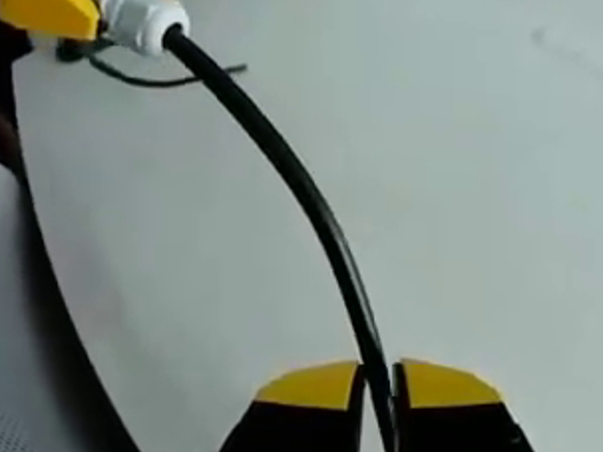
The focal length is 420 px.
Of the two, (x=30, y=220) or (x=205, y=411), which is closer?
(x=205, y=411)

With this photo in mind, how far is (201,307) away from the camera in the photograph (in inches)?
9.50

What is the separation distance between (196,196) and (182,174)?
27 mm

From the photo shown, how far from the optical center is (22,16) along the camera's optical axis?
98 millimetres

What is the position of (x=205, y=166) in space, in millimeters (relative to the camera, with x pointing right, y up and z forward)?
(-74, 44, 315)

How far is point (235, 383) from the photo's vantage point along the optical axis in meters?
0.21

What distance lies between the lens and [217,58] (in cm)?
41.9

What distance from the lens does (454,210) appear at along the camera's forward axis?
0.28 m

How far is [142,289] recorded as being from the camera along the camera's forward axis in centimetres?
24.9

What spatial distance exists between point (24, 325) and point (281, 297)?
17.4 centimetres

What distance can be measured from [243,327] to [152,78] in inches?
11.46

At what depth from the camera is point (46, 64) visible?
441mm

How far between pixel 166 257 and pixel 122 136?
14.3cm

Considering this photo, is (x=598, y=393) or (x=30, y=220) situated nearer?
(x=598, y=393)

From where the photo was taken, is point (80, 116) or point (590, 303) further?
point (80, 116)

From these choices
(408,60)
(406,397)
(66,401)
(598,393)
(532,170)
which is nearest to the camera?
(406,397)

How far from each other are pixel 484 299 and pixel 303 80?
0.859 ft

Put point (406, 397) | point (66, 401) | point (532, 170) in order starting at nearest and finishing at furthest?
point (406, 397) → point (66, 401) → point (532, 170)

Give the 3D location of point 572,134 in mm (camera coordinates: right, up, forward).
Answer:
(249, 78, 324)

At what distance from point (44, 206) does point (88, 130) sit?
0.09 metres

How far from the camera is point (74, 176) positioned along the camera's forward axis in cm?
31.4

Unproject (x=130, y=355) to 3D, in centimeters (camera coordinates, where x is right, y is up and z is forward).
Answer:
(-9.9, -7.7, 22.2)

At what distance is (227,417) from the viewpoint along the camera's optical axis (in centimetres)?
20.0
